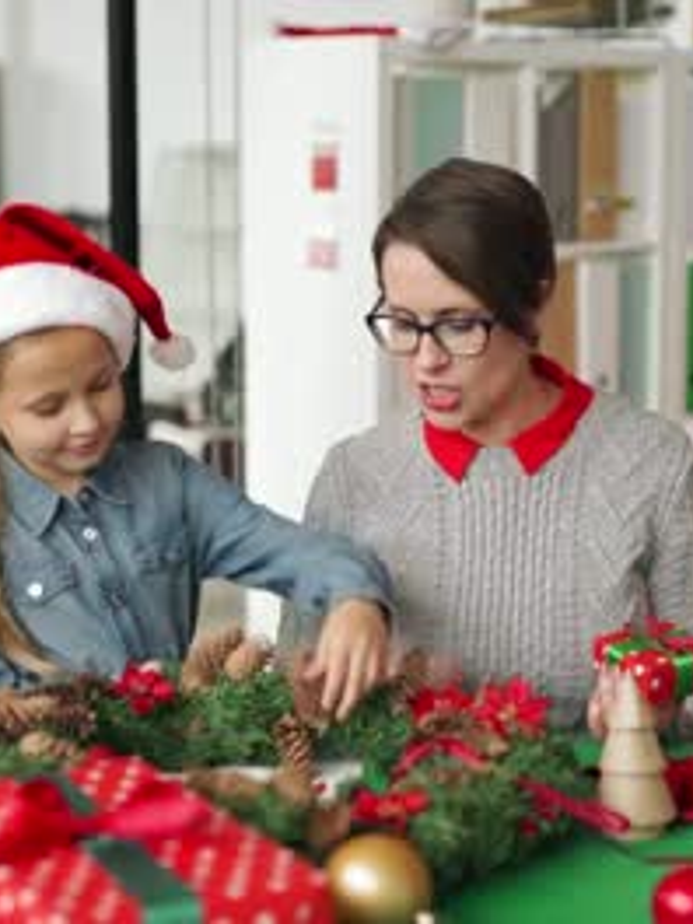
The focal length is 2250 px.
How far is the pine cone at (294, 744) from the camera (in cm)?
183.0
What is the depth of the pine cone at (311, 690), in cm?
186.8
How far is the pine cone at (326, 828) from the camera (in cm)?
152.1
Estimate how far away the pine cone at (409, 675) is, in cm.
190.7
